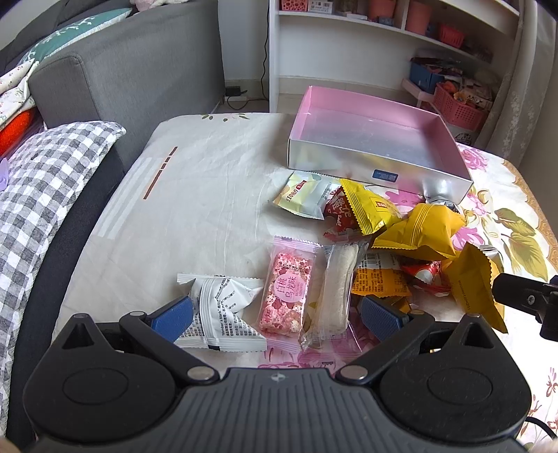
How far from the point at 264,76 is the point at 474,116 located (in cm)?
91.3

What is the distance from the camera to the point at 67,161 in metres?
0.270

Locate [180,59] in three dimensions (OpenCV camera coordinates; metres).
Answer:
(-0.270, -0.501, 0.570)

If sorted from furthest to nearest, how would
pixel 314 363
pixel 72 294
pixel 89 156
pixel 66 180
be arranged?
1. pixel 89 156
2. pixel 66 180
3. pixel 72 294
4. pixel 314 363

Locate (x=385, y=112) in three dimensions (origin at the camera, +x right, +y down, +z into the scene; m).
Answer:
(0.192, -0.221, 0.394)

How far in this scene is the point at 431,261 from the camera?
203mm

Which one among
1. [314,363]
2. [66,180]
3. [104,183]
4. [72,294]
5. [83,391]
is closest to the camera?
[83,391]

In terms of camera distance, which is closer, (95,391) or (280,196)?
(95,391)

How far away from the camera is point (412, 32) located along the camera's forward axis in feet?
2.188

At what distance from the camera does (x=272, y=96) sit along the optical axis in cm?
81.5

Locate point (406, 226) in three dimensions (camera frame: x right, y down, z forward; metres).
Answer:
(0.112, -0.009, 0.204)

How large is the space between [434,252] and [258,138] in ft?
0.959

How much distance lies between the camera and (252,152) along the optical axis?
0.352m

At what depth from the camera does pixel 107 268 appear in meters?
0.246

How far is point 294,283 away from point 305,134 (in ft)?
0.841

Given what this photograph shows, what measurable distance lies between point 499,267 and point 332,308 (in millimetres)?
182

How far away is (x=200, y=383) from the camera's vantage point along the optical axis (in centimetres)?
5.6

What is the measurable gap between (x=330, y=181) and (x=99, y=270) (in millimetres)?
293

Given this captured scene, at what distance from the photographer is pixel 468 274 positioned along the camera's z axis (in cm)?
14.8

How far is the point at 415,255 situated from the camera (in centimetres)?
20.0

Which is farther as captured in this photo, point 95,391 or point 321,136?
point 321,136

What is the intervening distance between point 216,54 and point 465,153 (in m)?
0.955

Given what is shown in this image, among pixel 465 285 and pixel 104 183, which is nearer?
pixel 465 285
